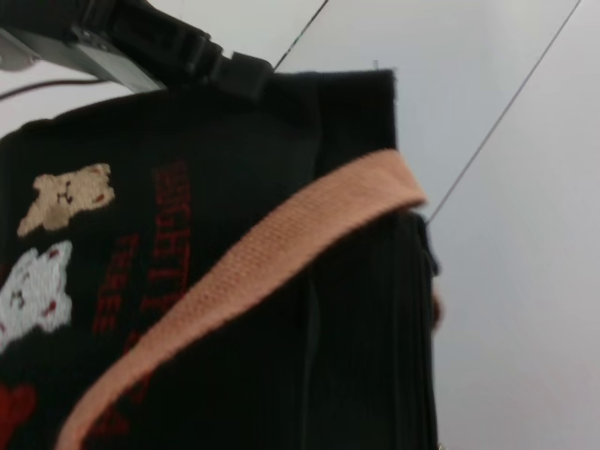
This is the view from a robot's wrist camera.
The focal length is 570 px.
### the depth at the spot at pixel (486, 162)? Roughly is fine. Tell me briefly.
Its depth is about 0.60 metres.

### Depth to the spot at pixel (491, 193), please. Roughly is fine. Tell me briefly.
That's 0.58 metres.

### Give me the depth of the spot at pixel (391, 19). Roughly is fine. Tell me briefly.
I'd say 0.73 metres.

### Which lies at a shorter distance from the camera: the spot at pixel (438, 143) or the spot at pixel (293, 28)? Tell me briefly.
The nearer one is the spot at pixel (438, 143).

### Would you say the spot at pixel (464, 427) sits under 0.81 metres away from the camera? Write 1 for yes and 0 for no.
1

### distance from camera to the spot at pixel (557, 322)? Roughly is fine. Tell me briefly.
Around 0.50 metres.

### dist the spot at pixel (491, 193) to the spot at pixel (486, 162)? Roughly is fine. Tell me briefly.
The distance is about 0.04 metres.

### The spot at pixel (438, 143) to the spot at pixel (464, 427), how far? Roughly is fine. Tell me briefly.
Approximately 0.30 metres.

